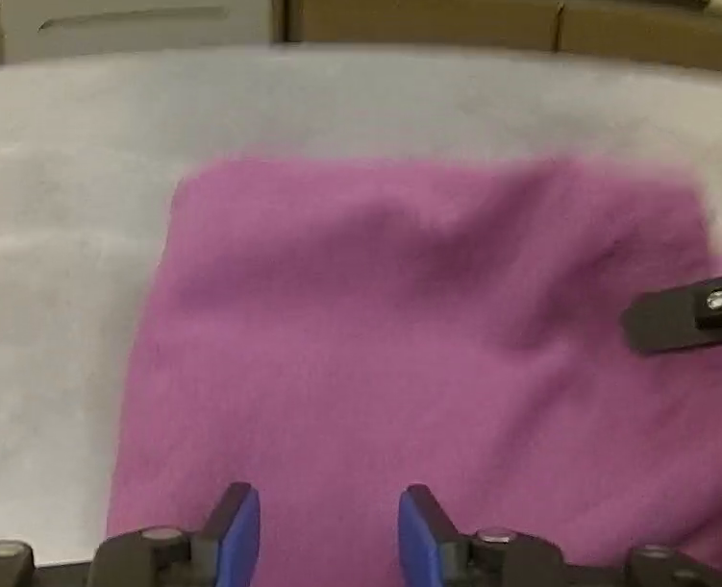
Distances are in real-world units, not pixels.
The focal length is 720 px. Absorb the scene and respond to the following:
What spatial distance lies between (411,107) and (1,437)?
37.1 cm

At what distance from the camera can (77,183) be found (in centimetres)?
37.8

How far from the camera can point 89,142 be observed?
1.408 ft

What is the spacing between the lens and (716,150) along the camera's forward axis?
495mm

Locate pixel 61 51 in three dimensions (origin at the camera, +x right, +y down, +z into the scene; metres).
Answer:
(-0.629, -0.524, 1.387)

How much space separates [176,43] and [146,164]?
1.14m

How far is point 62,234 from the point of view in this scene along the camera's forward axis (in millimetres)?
331

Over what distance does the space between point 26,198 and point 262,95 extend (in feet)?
0.67

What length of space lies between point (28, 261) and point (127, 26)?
1.24m

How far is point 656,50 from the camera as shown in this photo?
1499mm

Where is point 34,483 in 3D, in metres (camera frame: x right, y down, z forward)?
(-0.102, 0.059, 0.205)

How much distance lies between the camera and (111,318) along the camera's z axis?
279 millimetres

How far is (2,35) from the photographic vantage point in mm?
1342

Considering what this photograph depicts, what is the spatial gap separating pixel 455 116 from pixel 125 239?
0.26 meters

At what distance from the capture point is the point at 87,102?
49.3 cm

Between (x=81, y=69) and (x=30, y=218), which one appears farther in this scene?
(x=81, y=69)

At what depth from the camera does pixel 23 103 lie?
0.49 meters

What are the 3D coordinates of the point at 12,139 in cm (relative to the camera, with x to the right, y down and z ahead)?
(-22.8, -10.5, 43.4)

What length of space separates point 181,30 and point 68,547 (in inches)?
54.87
